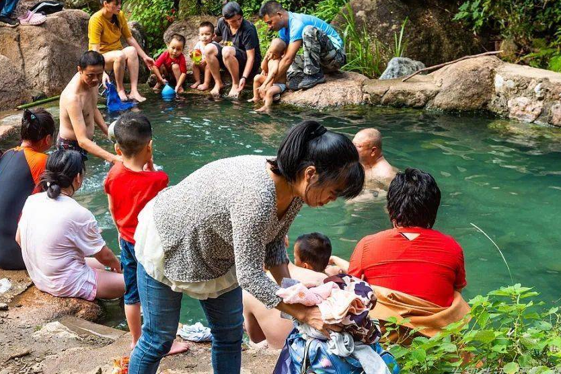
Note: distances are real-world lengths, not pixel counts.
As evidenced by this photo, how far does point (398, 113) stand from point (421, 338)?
7.00 meters

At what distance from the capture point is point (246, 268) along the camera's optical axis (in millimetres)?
2513

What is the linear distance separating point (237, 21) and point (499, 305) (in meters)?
8.87

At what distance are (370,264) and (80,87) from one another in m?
3.57

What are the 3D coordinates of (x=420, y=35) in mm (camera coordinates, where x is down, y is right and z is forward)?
(-2747, 2546, 12290)

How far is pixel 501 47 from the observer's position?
11636 mm

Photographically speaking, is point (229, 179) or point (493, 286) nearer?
point (229, 179)

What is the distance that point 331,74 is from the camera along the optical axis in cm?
1110

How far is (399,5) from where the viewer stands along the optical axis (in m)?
12.4

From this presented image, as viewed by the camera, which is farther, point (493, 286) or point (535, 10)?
point (535, 10)

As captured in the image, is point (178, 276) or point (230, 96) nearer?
point (178, 276)

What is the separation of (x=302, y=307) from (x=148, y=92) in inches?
380

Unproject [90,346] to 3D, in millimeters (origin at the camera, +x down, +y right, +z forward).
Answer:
(1010, -1201, 4175)

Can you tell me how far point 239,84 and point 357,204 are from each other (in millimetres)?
5192

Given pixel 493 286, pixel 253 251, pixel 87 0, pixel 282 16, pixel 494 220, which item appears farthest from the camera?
pixel 87 0

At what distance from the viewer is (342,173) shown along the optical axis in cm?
247

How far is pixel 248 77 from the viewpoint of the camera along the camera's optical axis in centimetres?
1162

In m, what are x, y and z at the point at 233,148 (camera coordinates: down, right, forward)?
(-0.49, -0.60, 8.47)

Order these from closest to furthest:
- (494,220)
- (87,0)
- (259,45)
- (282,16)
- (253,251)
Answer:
(253,251) → (494,220) → (282,16) → (259,45) → (87,0)

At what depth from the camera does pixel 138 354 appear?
9.94 feet

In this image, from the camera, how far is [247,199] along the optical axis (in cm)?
250

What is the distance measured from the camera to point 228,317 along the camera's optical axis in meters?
3.05

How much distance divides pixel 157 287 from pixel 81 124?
11.7 ft
